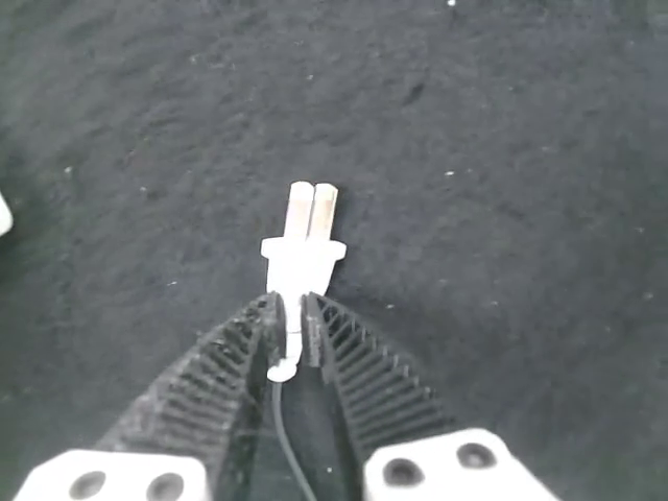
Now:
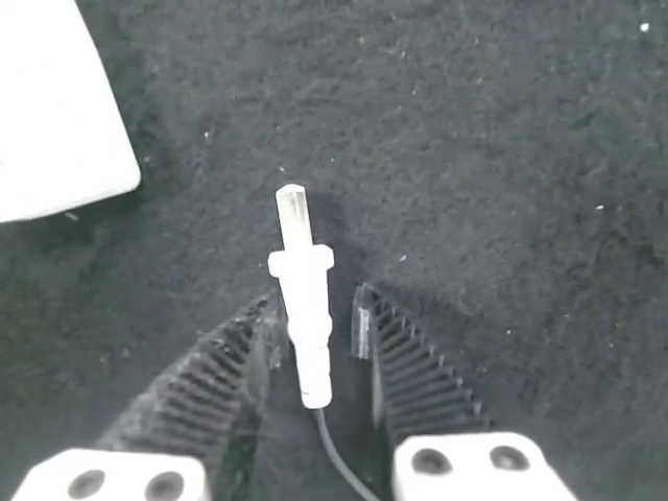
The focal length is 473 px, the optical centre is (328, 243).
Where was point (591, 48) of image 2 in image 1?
[403, 30]
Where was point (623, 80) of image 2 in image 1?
[440, 53]
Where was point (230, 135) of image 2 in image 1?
[89, 166]
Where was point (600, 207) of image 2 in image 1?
[448, 171]
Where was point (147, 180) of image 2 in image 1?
[19, 220]
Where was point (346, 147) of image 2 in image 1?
[198, 159]
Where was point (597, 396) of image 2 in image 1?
[492, 353]
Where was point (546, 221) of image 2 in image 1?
[400, 194]
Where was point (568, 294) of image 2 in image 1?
[438, 259]
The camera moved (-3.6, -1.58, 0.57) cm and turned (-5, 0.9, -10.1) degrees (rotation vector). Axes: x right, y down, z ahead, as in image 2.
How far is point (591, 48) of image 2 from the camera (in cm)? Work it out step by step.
Same point in image 1: (403, 30)
Lens distortion: small
Without the rotation = (403, 30) rotated by (5, -0.9, 10.1) degrees = (440, -4)
Shift in x = 440 - 591 = -151 px
Pixels from centre = 440 - 328 = 112 px
Depth = (focal length × move right - pixels from centre × move ahead) / shift = (473 × (-3.6) - 112 × 0.57) / (-151) = (-1702.8 - 63.84) / (-151) = -1766.64 / (-151) = 11.7 cm
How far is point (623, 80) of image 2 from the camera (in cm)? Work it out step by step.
Same point in image 1: (440, 53)
Lens distortion: small
Without the rotation = (440, 53) rotated by (5, -0.9, 10.1) degrees = (473, 27)
Shift in x = 473 - 623 = -150 px
Pixels from centre = 473 - 328 = 145 px
Depth = (focal length × move right - pixels from centre × move ahead) / shift = (473 × (-3.6) - 145 × 0.57) / (-150) = (-1702.8 - 82.65) / (-150) = -1785.45 / (-150) = 11.9 cm
